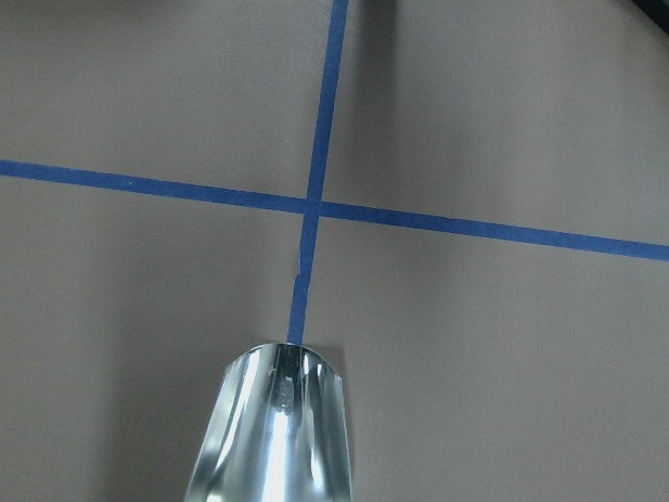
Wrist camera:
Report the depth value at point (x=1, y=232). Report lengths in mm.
About 322 mm
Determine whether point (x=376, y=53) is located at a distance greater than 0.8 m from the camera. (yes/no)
No
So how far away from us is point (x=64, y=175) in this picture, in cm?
About 32.4 cm
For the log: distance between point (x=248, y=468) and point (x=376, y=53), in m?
About 0.273 m
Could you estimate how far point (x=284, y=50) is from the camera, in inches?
About 13.0 in
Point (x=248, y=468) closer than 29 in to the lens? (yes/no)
Yes
